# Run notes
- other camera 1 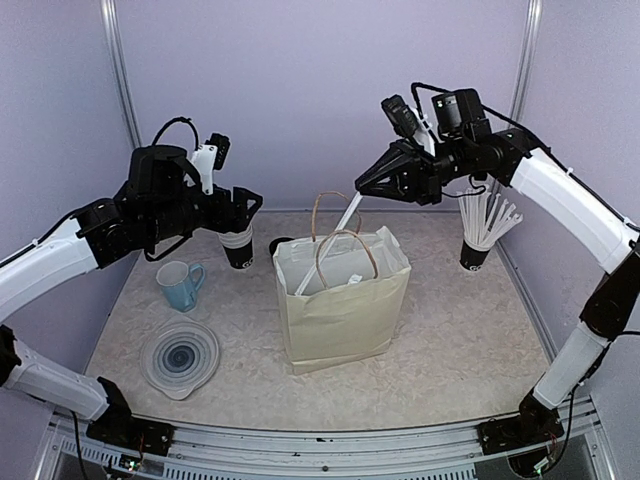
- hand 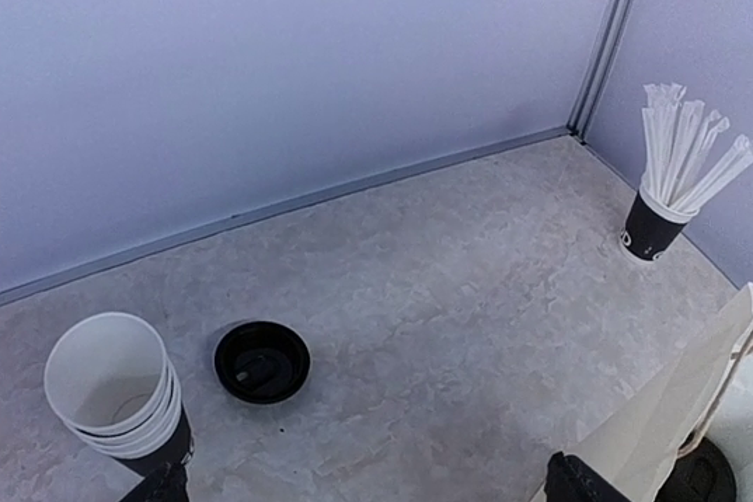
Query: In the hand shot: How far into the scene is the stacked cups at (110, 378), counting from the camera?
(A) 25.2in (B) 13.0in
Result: (B) 13.0in
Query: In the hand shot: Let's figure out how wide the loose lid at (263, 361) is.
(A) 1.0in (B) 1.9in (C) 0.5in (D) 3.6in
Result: (D) 3.6in
